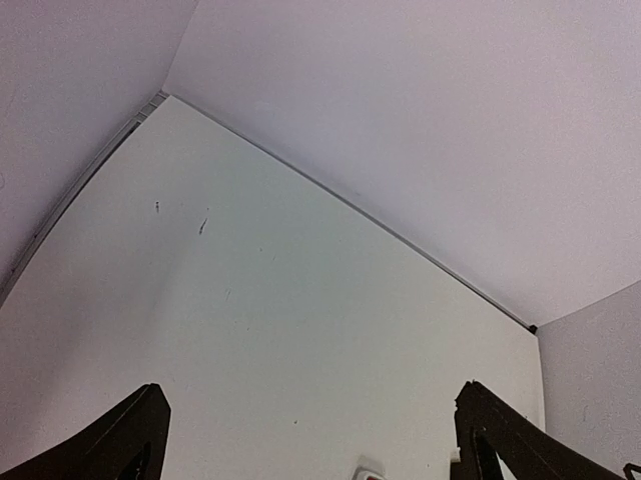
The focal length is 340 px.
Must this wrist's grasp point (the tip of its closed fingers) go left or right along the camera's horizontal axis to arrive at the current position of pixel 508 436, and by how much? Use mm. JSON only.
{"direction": "right", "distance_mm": 47}

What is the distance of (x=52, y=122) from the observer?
23.5 cm

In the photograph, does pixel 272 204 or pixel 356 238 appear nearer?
pixel 272 204

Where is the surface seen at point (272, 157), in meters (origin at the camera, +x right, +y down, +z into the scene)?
(-0.063, -0.126, 0.548)

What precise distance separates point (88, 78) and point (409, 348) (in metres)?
0.563

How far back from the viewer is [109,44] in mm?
254

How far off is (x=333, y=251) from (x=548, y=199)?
41.7cm

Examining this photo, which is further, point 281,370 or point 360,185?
point 360,185

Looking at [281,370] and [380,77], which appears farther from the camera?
[380,77]

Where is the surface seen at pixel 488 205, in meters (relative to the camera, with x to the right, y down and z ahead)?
(0.326, -0.053, 0.572)

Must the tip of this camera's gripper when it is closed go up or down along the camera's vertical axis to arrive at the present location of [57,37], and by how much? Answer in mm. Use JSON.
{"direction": "up", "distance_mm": 195}

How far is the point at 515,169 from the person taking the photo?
1.636 feet

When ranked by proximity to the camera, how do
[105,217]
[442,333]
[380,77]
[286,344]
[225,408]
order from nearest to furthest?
[225,408], [105,217], [286,344], [380,77], [442,333]

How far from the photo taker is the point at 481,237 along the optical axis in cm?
63.7

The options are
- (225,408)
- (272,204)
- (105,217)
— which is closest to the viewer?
(225,408)

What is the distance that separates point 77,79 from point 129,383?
0.958 feet

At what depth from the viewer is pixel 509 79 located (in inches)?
15.30

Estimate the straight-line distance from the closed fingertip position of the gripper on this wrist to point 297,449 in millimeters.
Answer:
314

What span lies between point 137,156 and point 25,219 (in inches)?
7.08

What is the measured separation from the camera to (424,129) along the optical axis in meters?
0.484

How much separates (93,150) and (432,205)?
55.1 centimetres

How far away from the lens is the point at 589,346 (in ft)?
2.296

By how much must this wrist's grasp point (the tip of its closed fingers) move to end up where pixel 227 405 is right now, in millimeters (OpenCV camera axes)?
(-89, 129, 232)

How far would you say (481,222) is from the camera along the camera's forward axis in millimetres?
607

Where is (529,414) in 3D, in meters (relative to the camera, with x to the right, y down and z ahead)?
(0.536, 0.444, 0.640)

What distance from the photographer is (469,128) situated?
1.522 ft

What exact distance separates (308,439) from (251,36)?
1.727 ft
